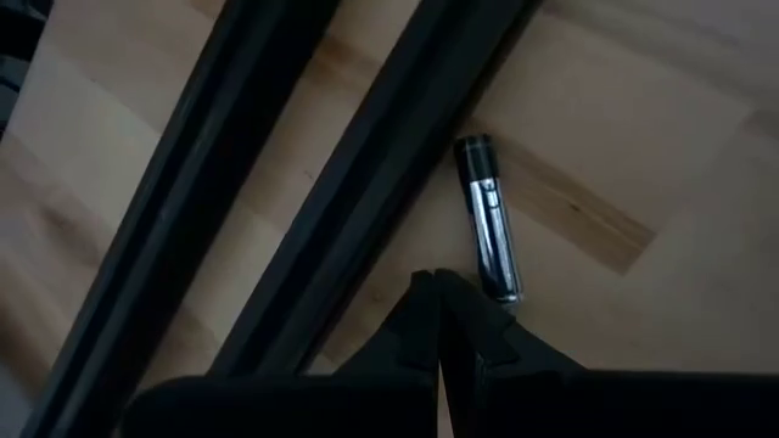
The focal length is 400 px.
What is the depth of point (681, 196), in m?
0.091
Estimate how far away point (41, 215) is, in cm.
17.3
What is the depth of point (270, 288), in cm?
10.7
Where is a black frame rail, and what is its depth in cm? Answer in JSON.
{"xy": [353, 194], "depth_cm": 10.0}
